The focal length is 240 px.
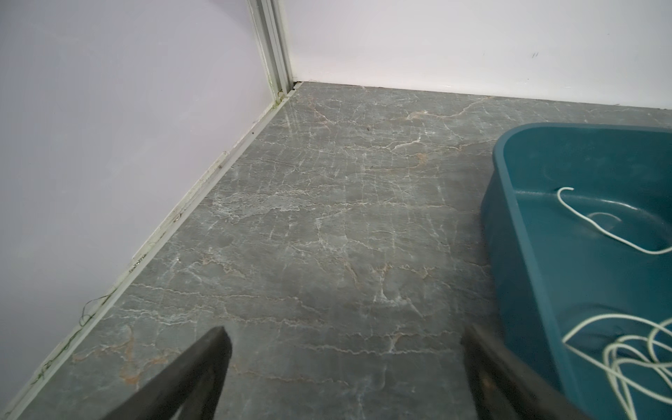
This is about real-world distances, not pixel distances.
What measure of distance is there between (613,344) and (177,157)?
42.2 cm

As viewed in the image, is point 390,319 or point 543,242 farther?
point 543,242

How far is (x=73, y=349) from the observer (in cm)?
17.3

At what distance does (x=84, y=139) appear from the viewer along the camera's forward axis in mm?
208

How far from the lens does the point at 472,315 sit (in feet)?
0.541

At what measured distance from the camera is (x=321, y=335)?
0.166 m

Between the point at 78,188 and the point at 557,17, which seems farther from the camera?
the point at 557,17

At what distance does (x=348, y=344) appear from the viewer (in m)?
0.161

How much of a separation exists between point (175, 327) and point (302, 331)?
0.098 m

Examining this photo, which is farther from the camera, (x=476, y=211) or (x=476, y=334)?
(x=476, y=211)

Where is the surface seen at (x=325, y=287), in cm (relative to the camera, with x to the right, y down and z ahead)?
(-1.2, 6.0, 18.7)

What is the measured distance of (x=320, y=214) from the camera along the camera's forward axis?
0.233 meters

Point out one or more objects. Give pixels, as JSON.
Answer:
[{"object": "white cable", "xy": [611, 236]}]

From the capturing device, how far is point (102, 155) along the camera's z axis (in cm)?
22.1

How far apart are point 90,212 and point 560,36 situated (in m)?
0.572

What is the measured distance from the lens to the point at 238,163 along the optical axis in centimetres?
29.1

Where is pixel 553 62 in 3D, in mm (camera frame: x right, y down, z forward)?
(298, -188, 329)

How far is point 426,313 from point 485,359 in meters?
0.093
